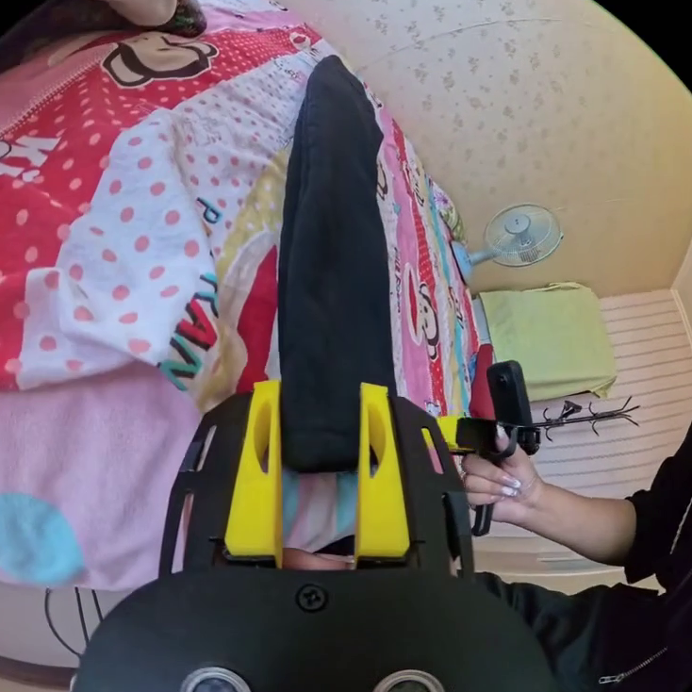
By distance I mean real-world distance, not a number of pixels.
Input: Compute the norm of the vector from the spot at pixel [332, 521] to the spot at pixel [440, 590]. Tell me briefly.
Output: About 8.1 inches.
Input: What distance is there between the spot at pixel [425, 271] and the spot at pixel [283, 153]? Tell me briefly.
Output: About 23.7 inches.
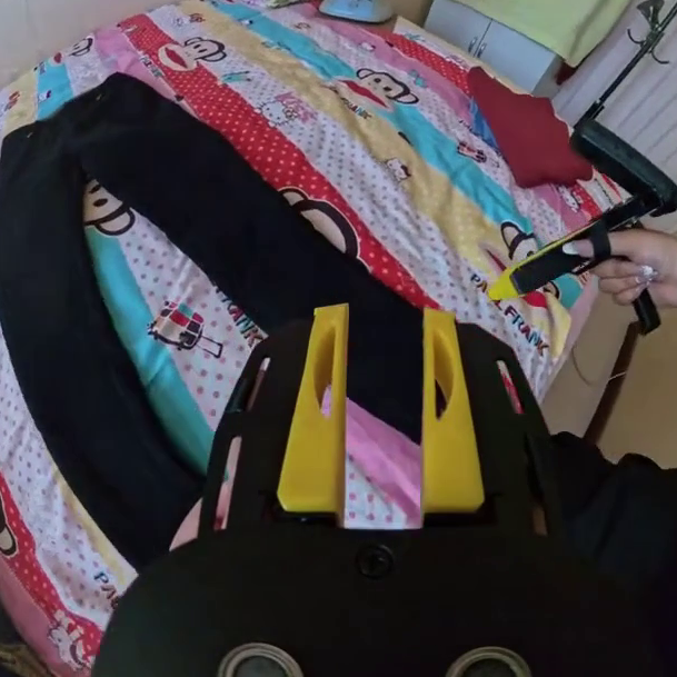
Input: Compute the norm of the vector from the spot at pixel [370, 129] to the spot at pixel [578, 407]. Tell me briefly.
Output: About 64.8 inches.
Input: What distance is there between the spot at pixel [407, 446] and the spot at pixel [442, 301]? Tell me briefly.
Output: About 9.4 inches.
